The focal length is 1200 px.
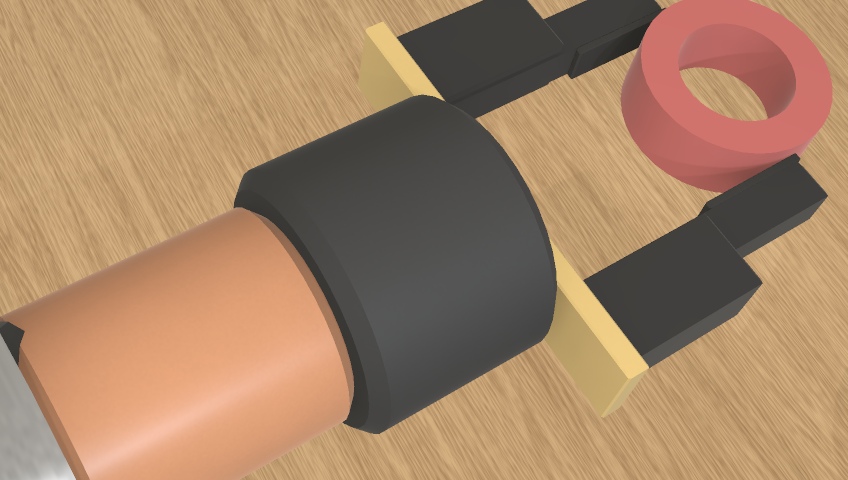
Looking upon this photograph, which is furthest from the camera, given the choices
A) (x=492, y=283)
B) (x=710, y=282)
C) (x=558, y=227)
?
(x=558, y=227)

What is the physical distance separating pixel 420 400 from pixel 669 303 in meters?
0.063

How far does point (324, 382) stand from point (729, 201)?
0.115 meters

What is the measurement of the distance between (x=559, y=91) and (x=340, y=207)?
1.348m

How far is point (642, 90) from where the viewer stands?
1.017 ft

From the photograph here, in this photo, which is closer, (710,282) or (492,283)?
(492,283)

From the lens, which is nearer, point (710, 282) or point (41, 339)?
point (41, 339)

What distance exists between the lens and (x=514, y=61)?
30.6cm

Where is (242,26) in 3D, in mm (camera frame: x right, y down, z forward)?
(-245, -288, 1612)

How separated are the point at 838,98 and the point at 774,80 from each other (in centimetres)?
132.8

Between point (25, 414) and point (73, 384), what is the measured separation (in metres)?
0.019

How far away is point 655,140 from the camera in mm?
312

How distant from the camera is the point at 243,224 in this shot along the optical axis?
25.4cm

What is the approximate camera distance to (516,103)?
1559 millimetres

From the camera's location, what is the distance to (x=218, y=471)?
24.4 cm

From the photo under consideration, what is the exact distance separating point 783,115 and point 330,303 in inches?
5.30

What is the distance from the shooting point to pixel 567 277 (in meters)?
0.272

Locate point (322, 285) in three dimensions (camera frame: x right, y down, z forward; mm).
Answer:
(-21, 9, 248)

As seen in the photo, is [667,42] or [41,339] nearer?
[41,339]

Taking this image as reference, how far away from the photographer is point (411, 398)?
258 millimetres

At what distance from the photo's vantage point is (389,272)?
245mm

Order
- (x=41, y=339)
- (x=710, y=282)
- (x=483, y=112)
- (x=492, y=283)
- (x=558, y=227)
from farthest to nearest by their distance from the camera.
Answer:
1. (x=558, y=227)
2. (x=483, y=112)
3. (x=710, y=282)
4. (x=492, y=283)
5. (x=41, y=339)

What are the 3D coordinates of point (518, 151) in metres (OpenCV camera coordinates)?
(0.120, -0.113, 1.524)
